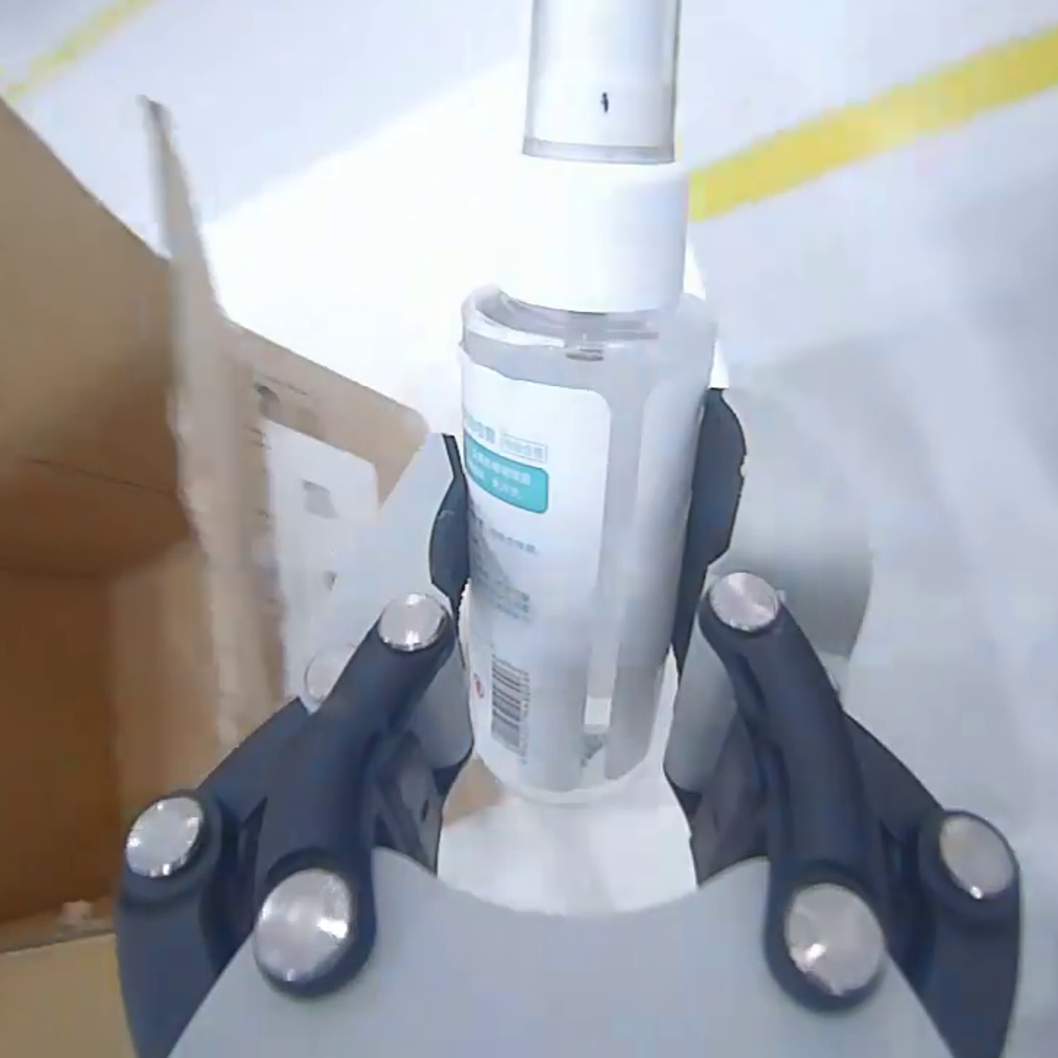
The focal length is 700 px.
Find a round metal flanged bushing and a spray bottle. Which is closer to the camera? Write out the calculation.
Round metal flanged bushing: pixel (162, 840), depth ≈ 6.8 cm
Spray bottle: pixel (589, 353), depth ≈ 9.3 cm
Comparison: 6.8 < 9.3
Closer: round metal flanged bushing
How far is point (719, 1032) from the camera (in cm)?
5.1
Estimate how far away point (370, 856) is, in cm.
6.4
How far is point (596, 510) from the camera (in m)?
0.102
